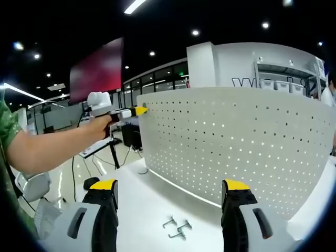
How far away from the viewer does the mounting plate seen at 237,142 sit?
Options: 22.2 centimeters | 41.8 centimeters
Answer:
22.2 centimeters
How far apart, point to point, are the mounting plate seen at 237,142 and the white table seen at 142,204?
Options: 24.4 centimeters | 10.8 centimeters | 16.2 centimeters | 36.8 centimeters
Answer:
36.8 centimeters
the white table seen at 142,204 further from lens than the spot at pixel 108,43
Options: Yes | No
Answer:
No
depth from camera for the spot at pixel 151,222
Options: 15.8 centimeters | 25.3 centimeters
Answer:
25.3 centimeters
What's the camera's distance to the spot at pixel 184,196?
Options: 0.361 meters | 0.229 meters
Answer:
0.361 meters
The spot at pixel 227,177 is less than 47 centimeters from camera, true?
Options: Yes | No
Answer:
Yes
